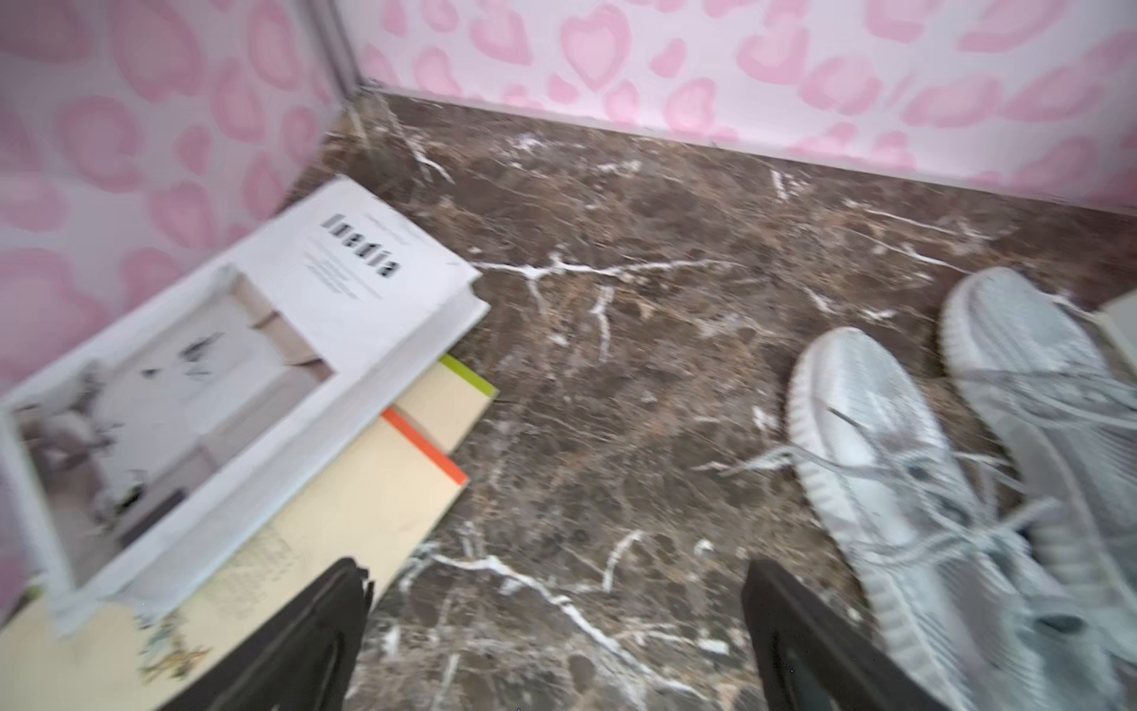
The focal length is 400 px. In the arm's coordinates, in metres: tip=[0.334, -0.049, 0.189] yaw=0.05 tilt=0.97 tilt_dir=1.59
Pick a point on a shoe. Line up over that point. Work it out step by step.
Shoe: at (985, 630)
Spot straight below the gripper: (542, 585)
Error right in the picture ≈ 0.233 m
Error up in the picture ≈ -0.021 m
Picture right, in the arm's axes = (cos(yaw), sin(yaw)) = (cos(0.05), sin(0.05)) = (0.999, 0.050)
Picture up, in the arm's axes = (-sin(yaw), cos(yaw)) = (-0.050, 0.999)
Move = error right × picture right + error up × picture up = 0.233 × (0.999, 0.050) + (-0.021) × (-0.050, 0.999) = (0.234, -0.009) m
New position = tip + move = (0.334, -0.049) + (0.234, -0.009) = (0.568, -0.058) m
Distance to move = √(0.234² + (-0.009)²) = 0.234 m
Lined up already (within 0.02 m)? 0.234 ≥ 0.02, so no
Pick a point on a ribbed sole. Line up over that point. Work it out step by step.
Ribbed sole: at (906, 645)
Spot straight below the gripper: (542, 585)
Error right in the picture ≈ 0.202 m
Error up in the picture ≈ -0.029 m
Picture right, in the arm's axes = (cos(yaw), sin(yaw)) = (cos(0.05), sin(0.05)) = (0.999, 0.050)
Picture up, in the arm's axes = (-sin(yaw), cos(yaw)) = (-0.050, 0.999)
Move = error right × picture right + error up × picture up = 0.202 × (0.999, 0.050) + (-0.029) × (-0.050, 0.999) = (0.203, -0.019) m
New position = tip + move = (0.334, -0.049) + (0.203, -0.019) = (0.537, -0.068) m
Distance to move = √(0.203² + (-0.019)²) = 0.204 m
Lined up already (within 0.02 m)? 0.204 ≥ 0.02, so no
